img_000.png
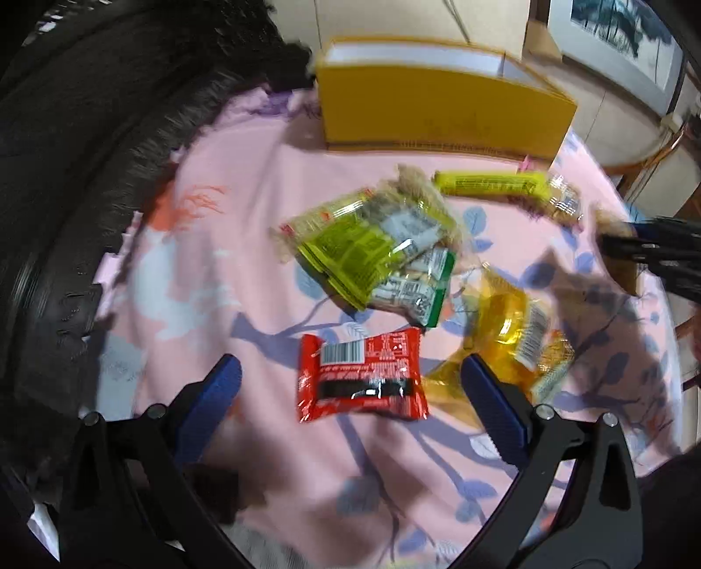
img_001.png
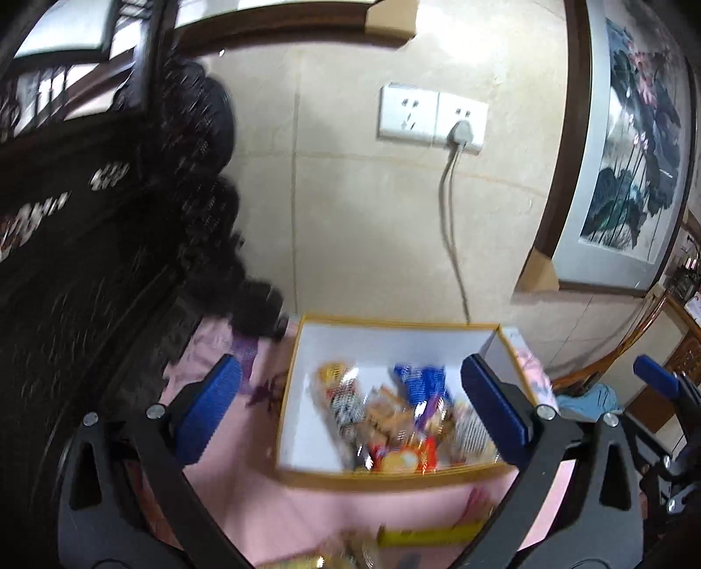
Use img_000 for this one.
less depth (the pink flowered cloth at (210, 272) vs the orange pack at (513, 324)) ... The orange pack.
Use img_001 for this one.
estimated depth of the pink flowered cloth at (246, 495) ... 24.8 cm.
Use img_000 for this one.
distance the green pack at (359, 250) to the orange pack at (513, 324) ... 12.3 cm.
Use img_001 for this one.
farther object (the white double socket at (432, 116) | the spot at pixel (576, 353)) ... The spot at pixel (576, 353).
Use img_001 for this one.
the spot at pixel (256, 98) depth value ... 33.9 cm.
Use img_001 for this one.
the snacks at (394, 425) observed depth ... 34.4 cm.
